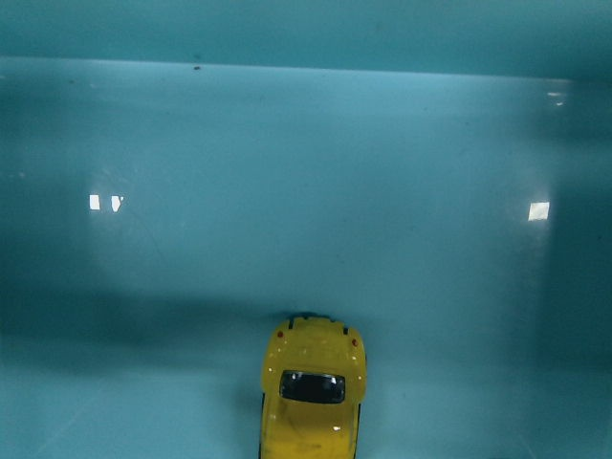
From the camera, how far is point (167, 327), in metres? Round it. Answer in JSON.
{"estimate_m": 0.22}
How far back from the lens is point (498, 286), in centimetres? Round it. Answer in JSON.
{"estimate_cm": 21}
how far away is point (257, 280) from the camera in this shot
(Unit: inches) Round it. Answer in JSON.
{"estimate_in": 8}
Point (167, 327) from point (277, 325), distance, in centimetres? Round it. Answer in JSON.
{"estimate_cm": 6}
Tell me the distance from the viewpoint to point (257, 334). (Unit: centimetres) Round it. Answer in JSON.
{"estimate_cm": 22}
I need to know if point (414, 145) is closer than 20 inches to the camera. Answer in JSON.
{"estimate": true}
